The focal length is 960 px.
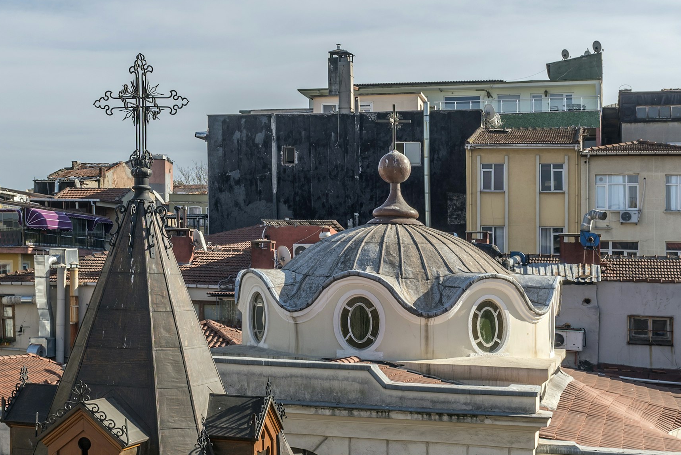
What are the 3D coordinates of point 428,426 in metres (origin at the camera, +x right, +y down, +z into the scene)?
(1.21, 2.72, 13.02)

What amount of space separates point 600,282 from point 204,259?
13.5m

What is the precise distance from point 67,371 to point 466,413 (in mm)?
6329

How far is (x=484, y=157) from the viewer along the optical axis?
1667 inches

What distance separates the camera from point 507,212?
42204 mm

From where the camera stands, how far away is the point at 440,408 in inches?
510

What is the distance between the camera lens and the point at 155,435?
7.55 meters

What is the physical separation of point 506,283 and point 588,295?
45.6 feet

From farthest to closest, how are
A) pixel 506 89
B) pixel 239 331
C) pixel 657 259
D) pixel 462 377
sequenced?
pixel 506 89
pixel 657 259
pixel 239 331
pixel 462 377

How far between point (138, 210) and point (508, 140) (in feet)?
116

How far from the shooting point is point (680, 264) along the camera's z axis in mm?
31756

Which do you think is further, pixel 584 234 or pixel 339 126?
pixel 339 126

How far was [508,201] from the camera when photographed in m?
42.2

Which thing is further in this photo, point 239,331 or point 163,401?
point 239,331

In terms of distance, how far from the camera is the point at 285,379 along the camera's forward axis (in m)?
13.7

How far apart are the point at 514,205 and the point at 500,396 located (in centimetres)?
2993

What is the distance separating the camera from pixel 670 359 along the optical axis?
29.4m

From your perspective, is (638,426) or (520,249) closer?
(638,426)

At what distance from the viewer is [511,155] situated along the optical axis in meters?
42.1

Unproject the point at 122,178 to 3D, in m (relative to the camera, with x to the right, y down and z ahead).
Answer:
(-14.36, -3.17, 63.85)

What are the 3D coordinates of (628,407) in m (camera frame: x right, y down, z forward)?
(5.92, 3.70, 19.61)

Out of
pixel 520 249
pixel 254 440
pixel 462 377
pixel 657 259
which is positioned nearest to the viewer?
pixel 254 440

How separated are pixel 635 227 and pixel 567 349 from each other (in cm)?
1296
